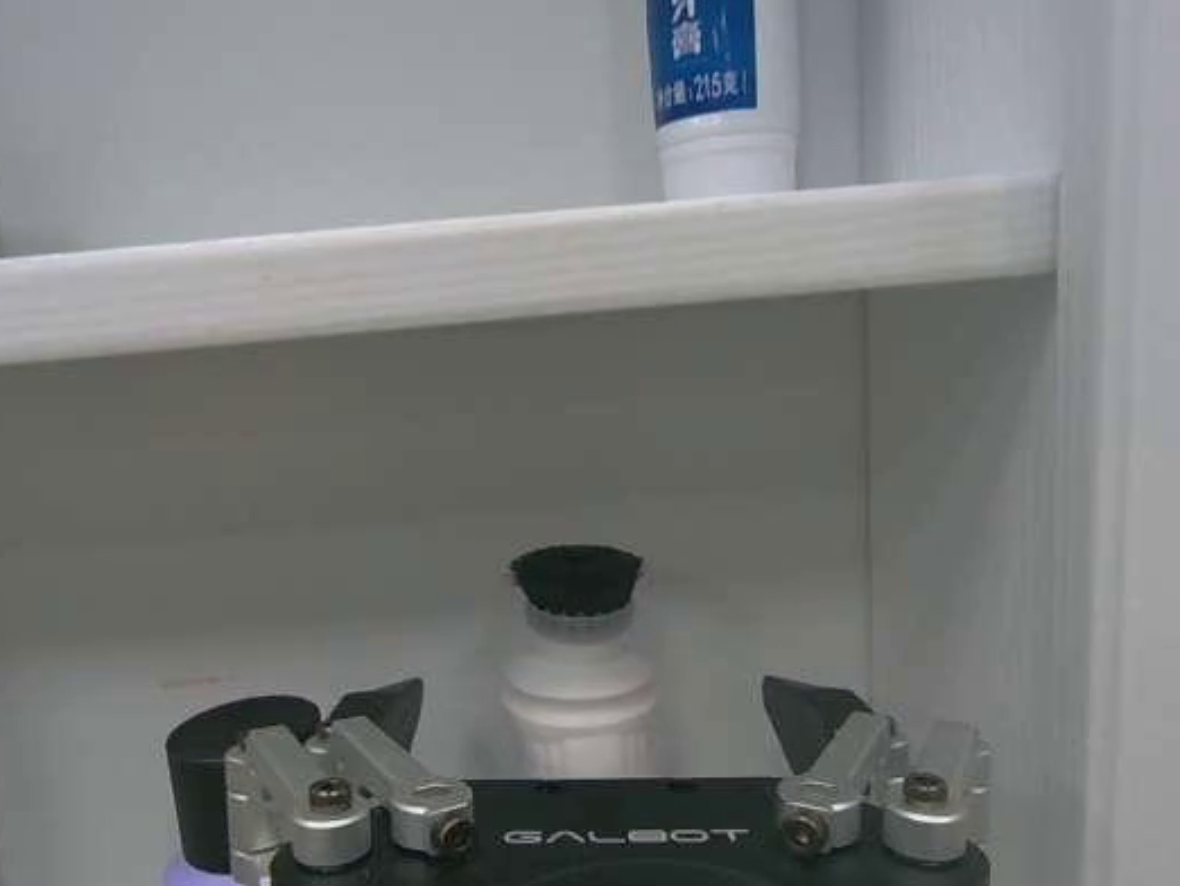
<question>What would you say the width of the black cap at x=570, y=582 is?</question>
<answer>approx. 29 mm</answer>
